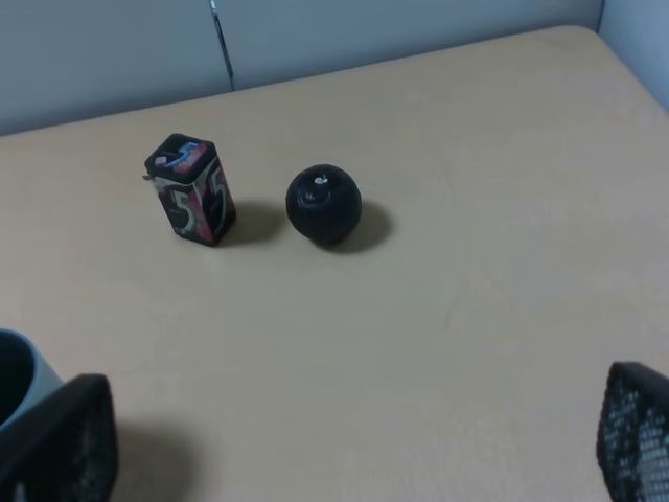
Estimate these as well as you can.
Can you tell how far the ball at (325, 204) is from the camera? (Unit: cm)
About 46.6 centimeters.
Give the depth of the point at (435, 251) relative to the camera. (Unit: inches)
About 19.0 inches.
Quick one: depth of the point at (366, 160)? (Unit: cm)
About 56.2 centimeters.
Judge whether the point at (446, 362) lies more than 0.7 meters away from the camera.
No.
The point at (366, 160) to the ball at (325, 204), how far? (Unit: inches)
About 4.4 inches.
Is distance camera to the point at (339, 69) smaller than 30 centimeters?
No.
